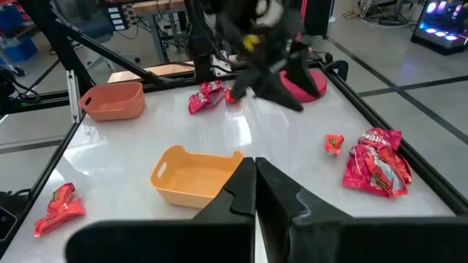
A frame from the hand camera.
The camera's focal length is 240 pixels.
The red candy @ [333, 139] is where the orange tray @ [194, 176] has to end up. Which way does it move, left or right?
Right
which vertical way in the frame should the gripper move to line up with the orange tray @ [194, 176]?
Down
